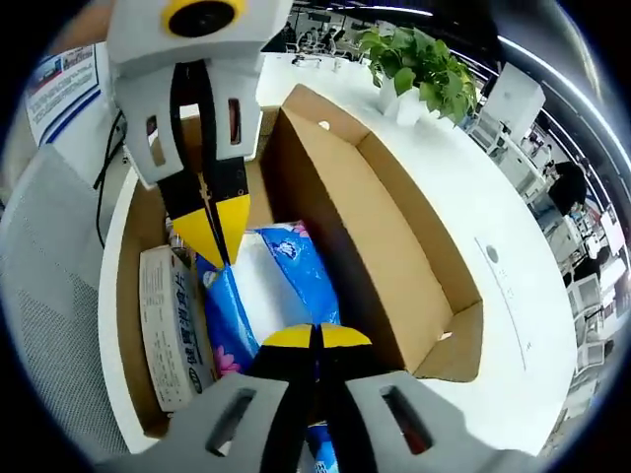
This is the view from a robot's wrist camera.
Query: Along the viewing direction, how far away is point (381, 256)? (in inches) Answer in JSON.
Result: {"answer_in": 5.6}
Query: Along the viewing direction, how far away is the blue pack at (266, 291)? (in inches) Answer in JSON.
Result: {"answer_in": 5.3}
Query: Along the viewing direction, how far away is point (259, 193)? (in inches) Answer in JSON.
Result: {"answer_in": 9.7}
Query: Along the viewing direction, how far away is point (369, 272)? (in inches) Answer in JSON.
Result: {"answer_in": 4.6}
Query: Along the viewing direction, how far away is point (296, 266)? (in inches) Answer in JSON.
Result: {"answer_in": 5.6}
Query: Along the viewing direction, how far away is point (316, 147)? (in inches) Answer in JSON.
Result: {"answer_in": 7.8}
